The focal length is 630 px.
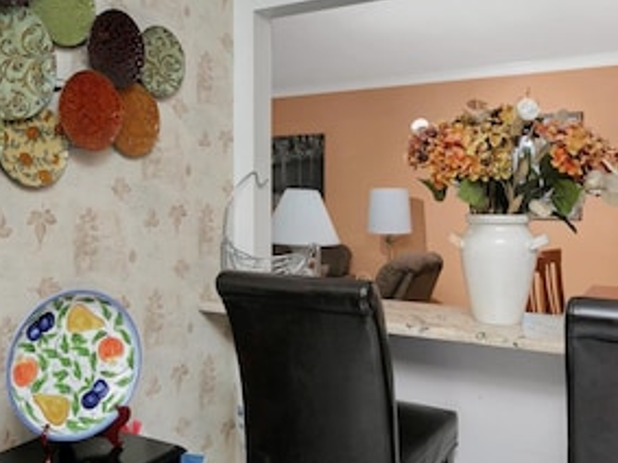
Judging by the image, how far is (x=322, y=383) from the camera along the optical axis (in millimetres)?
1426

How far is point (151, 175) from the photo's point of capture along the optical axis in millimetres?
1901

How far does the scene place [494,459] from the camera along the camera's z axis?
75.2 inches

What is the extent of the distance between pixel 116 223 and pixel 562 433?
137 centimetres

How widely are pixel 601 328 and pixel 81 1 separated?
1.45 meters

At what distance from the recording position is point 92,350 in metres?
1.50

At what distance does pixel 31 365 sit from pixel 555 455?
1405mm

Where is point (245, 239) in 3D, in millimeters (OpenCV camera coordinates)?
(-236, 25, 2284)

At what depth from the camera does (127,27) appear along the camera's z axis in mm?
1772

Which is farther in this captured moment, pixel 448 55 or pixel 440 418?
pixel 448 55

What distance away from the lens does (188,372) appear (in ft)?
6.81

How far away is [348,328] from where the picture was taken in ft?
4.40

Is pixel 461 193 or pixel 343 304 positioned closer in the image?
pixel 343 304

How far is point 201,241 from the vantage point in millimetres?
2125

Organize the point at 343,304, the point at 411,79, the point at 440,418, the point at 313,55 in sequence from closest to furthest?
1. the point at 343,304
2. the point at 440,418
3. the point at 313,55
4. the point at 411,79

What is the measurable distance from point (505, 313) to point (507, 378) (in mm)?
254

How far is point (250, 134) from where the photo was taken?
2.25 metres

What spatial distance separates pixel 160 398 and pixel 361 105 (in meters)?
4.37

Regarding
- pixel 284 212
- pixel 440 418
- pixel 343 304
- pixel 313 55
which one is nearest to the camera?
pixel 343 304

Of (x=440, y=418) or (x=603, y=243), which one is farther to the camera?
(x=603, y=243)

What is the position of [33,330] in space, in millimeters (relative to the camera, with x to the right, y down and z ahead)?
(-639, 228, 1433)

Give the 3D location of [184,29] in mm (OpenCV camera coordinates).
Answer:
(-415, -668, 2033)

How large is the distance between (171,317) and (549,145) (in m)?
1.21
